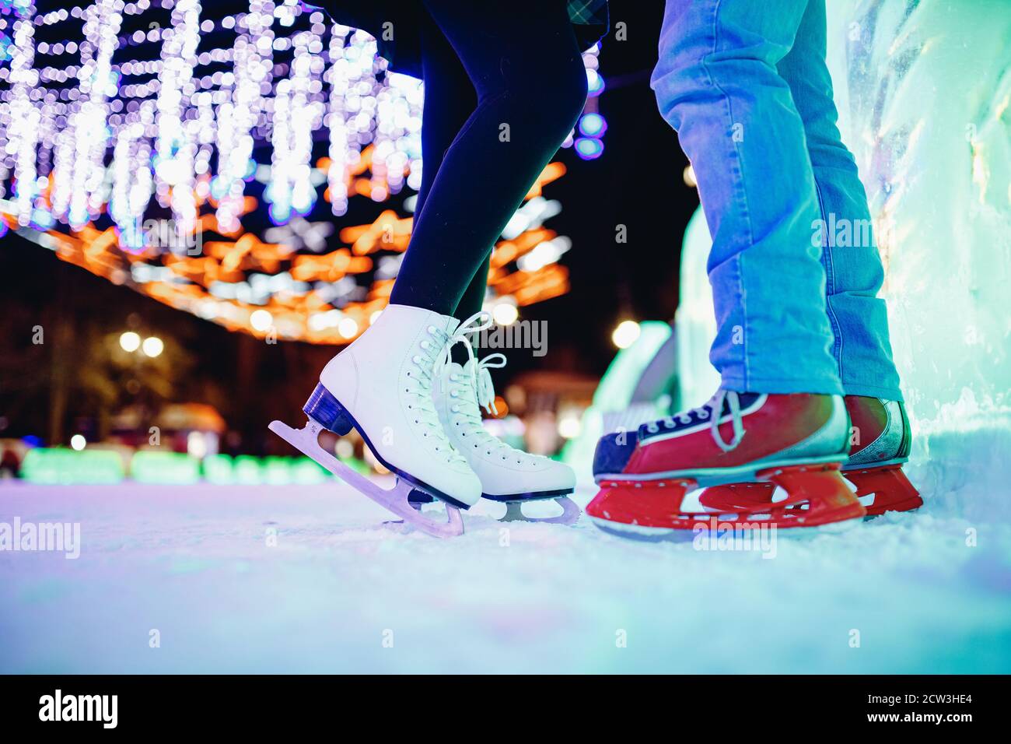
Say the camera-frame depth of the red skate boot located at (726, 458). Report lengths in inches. ~31.2in
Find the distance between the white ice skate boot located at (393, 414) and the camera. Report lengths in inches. ~34.4in
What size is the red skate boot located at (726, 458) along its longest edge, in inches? ~10.3in
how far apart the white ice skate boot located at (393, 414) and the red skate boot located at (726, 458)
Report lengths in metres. ~0.370m
